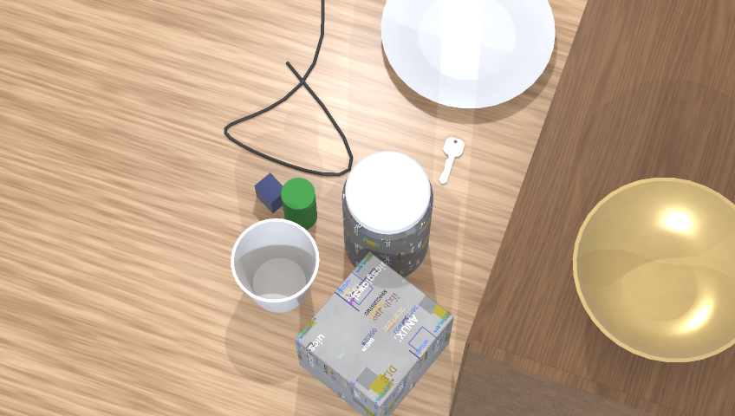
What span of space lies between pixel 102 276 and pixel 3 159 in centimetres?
16.9

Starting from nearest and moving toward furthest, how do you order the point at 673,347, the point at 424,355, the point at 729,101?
the point at 673,347, the point at 729,101, the point at 424,355

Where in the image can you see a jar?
(387, 211)

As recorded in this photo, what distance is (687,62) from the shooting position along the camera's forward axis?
126.3cm

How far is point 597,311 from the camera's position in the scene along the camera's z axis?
1.162 metres

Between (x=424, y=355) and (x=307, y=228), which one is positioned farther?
(x=307, y=228)

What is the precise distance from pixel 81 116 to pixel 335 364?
0.410m

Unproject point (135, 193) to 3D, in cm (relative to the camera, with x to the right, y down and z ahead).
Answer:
(-23.8, -1.5, 152.3)

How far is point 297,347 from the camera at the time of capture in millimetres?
1395

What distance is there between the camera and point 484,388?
4.171ft

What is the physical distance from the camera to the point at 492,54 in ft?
5.159

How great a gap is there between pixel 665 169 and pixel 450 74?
387 millimetres

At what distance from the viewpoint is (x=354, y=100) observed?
1.558 metres

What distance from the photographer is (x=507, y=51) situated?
5.162ft

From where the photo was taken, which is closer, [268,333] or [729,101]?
[729,101]

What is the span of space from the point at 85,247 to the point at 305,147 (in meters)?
0.247

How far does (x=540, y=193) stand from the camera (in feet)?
4.010

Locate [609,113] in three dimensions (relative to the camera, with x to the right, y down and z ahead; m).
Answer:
(0.203, -0.080, 1.247)
